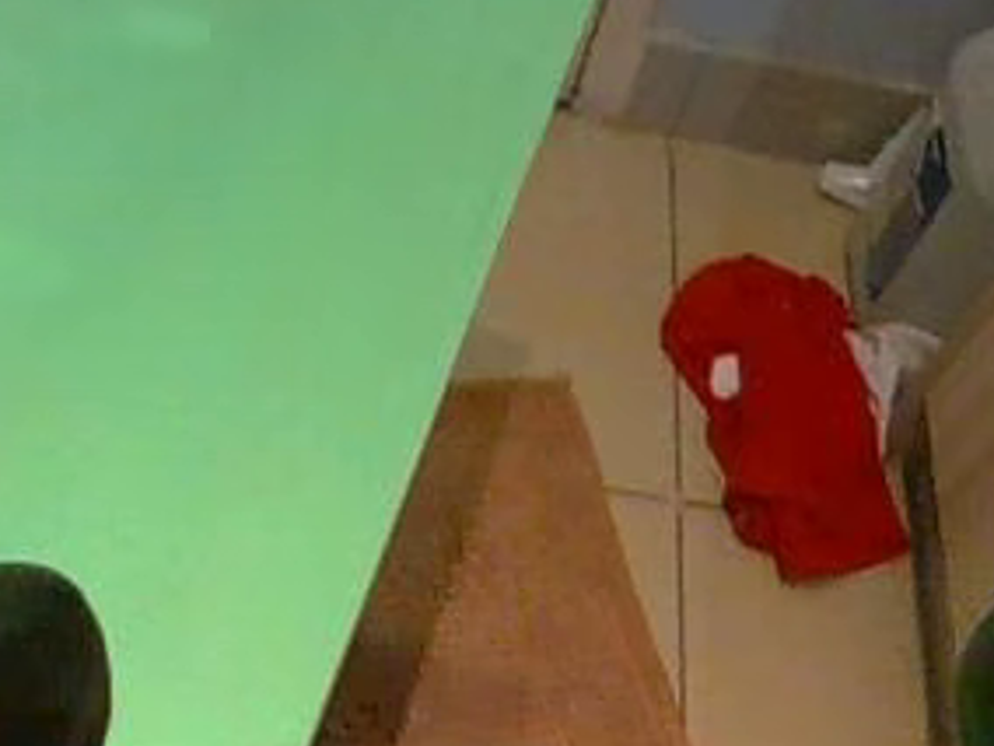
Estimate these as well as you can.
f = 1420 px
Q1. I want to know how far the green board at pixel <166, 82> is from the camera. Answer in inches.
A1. Roughly 15.9 inches.

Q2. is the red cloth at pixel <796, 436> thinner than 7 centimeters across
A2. No.

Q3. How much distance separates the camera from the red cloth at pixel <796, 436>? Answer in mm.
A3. Roughly 969 millimeters.

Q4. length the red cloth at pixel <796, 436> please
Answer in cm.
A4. Roughly 23.8 centimeters.

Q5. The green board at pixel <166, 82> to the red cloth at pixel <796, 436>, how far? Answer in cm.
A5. Roughly 65.5 centimeters.

